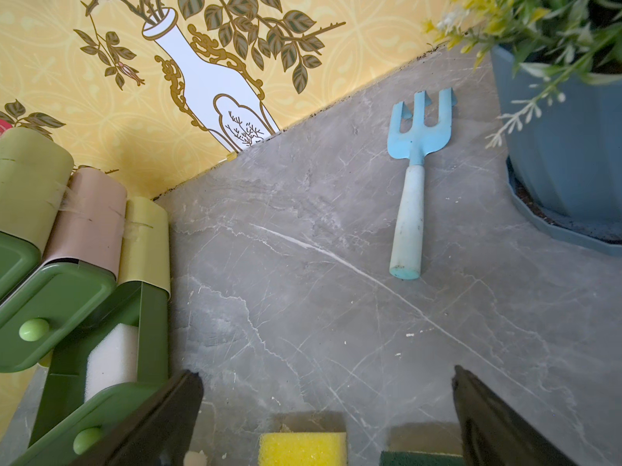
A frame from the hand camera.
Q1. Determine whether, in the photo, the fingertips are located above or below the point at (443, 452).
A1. In the photo, the fingertips are above the point at (443, 452).

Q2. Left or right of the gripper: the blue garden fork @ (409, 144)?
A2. My answer: right.

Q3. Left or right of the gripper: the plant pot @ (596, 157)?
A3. My answer: right.

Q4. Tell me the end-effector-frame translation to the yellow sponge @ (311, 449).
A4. Go 0.2 inches left, 5.3 inches down and 1.8 inches forward.

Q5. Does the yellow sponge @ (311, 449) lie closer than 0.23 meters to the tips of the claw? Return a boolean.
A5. true

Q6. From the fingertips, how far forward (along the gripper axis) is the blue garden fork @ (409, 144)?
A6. 8.6 inches forward.

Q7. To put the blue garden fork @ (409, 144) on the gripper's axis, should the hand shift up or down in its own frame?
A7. The gripper should go up.

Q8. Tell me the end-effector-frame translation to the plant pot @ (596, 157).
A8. Using the gripper's own axes, the move from the fingertips to the plant pot @ (596, 157) is 5.5 inches right, 2.4 inches up and 2.9 inches forward.

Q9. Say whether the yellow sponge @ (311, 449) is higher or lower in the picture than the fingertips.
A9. In the picture, the yellow sponge @ (311, 449) appears lower than the fingertips.

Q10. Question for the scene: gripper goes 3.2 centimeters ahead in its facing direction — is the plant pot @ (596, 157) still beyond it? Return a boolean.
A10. true

